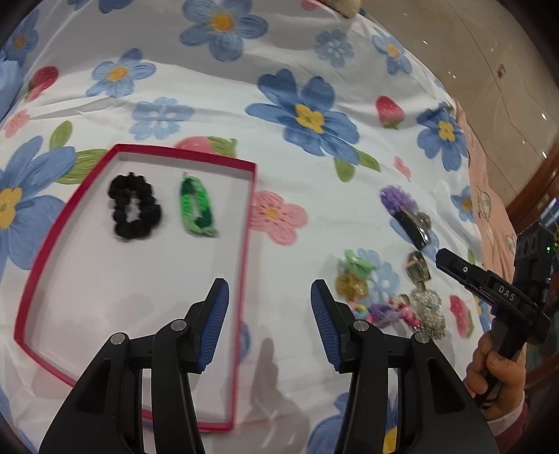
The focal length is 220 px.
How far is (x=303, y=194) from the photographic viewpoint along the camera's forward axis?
0.300m

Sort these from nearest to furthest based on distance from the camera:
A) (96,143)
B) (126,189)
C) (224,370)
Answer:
(224,370) → (126,189) → (96,143)

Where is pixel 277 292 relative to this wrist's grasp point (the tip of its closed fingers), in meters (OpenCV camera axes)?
(0.008, 0.027, 0.076)

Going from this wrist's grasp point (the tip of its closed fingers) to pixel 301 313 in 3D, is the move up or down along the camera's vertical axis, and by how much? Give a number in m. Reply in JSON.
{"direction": "down", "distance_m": 0.047}

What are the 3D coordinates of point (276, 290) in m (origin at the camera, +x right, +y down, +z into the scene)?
(0.006, 0.060, 0.207)

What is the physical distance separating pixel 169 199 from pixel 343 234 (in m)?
0.228

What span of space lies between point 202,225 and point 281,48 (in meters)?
0.426

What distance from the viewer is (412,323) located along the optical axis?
224 mm

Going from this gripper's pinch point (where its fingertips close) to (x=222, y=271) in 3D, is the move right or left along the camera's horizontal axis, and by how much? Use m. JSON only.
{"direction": "left", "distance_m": 0.045}

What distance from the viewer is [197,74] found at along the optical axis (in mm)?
335

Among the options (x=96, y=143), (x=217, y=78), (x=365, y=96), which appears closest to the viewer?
(x=96, y=143)

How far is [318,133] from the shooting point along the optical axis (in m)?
0.422

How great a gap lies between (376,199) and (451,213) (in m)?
0.376

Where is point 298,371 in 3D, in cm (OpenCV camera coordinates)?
(2.5, 12.6, 16.1)

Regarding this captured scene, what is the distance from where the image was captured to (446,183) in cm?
52.2

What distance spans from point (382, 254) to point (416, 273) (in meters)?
0.074

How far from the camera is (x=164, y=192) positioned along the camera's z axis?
0.781 feet

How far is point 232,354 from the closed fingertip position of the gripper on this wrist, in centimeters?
7.7

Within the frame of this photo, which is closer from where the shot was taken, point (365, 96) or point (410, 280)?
point (410, 280)

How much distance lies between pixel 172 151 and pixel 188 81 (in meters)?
0.201

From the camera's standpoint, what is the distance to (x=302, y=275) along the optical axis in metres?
0.228

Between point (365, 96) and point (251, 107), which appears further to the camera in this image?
point (365, 96)

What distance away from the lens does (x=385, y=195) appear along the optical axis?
38.1cm

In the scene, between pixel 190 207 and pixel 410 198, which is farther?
pixel 410 198

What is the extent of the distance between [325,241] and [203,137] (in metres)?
0.234

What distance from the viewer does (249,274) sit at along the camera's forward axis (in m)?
0.210

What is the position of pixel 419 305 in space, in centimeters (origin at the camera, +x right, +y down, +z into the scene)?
(22.4, 11.2, 25.0)
